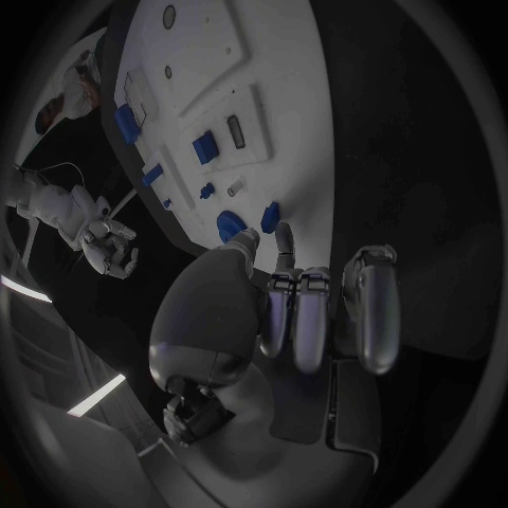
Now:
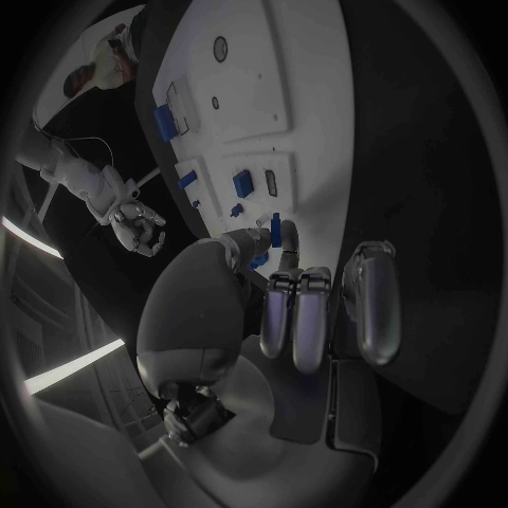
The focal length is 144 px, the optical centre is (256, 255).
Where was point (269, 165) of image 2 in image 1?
[230, 110]
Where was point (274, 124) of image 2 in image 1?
[228, 58]
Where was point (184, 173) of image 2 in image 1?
[149, 168]
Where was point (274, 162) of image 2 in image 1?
[235, 102]
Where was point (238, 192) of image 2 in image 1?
[201, 158]
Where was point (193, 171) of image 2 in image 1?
[158, 165]
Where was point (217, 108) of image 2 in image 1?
[170, 77]
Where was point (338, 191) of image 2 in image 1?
[317, 108]
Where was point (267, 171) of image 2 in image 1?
[229, 119]
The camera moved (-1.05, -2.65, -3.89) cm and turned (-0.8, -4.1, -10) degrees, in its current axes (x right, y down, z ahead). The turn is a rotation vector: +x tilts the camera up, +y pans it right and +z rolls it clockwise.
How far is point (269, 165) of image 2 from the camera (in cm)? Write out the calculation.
Same point in image 1: (230, 110)
Lens distortion: too large to triangulate
Estimated depth ≈ 13.2 cm
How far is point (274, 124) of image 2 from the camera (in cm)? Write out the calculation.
Same point in image 1: (228, 58)
Lens distortion: too large to triangulate
Estimated depth ≈ 10.2 cm
